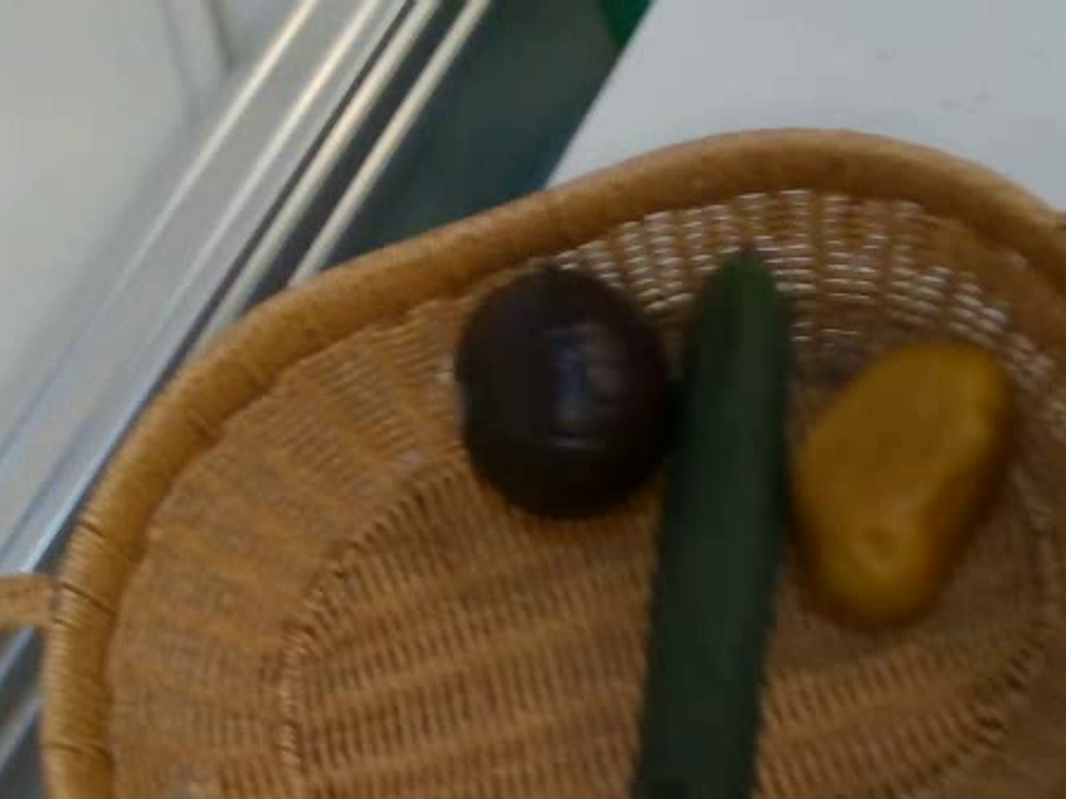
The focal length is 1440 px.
### From the camera's spot, on which side of the brownish-yellow potato at pixel 895,475 should I tell someone to look for the long dark green cucumber at pixel 726,482, right or left?
left

### Is it true that the part of the wicker basket at pixel 344,680 is anywhere but the left half of the image?
no

### If you average the pixel positions of the long dark green cucumber at pixel 726,482 and the brownish-yellow potato at pixel 895,475, is the result to the left or right of the long dark green cucumber at pixel 726,482?
right

